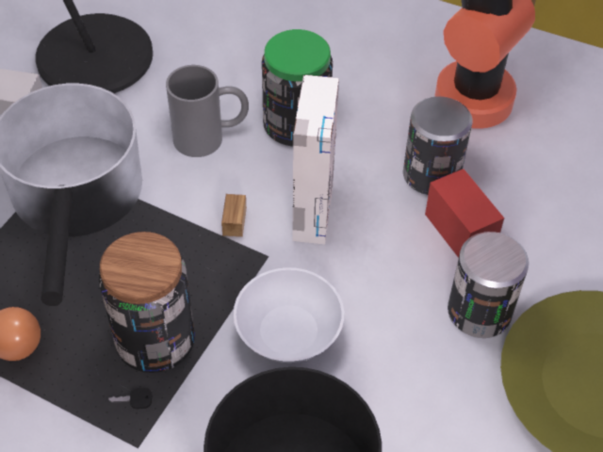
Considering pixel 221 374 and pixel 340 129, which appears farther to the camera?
pixel 340 129

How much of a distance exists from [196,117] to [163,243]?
26.5 cm

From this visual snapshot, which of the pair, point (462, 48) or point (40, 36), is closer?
point (462, 48)

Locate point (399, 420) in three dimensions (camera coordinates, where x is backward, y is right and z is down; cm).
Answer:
(-107.5, 10.6, 20.9)

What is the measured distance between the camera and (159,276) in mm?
1001

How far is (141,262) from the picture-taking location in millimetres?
1011

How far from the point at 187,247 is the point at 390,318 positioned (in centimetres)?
25.9

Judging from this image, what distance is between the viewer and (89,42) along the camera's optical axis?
137.9cm

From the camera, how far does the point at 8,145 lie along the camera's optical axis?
123.9 centimetres

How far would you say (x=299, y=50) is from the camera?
1.234 metres

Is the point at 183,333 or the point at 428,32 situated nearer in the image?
the point at 183,333

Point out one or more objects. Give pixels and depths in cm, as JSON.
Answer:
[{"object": "can", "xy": [487, 284], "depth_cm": 105.5}, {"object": "pot", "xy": [69, 153], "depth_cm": 129.5}]

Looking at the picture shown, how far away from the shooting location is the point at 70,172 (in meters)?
1.275

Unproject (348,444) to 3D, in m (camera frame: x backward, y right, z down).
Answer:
(-1.052, 0.049, 0.230)

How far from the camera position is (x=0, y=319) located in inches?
42.40

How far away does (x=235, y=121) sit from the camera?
4.263ft

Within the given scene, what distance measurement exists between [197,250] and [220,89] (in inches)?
8.14

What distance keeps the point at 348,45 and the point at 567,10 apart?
59.73 inches
